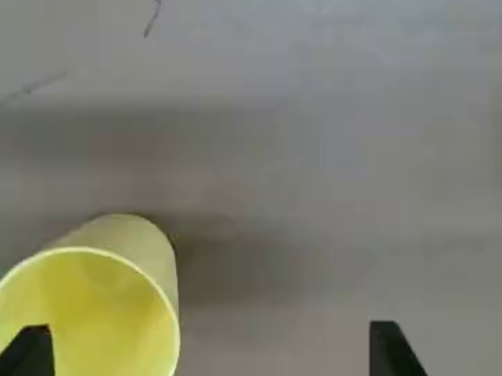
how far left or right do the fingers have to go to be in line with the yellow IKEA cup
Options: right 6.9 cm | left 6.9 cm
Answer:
left 6.9 cm
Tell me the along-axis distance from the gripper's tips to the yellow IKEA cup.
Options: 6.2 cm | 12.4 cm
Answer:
12.4 cm
